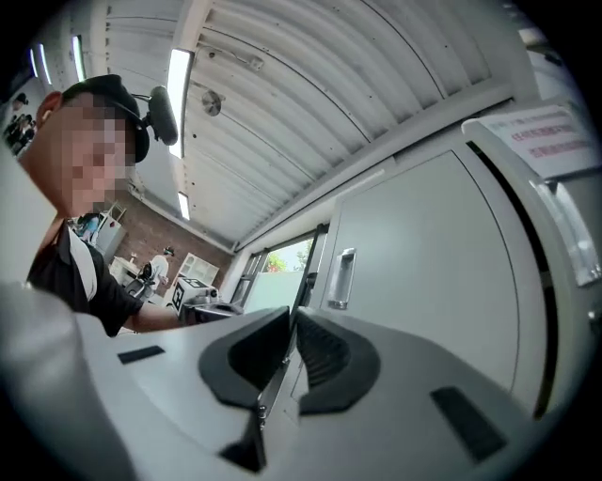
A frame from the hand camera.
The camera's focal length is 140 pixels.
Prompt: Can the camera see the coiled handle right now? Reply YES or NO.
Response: NO

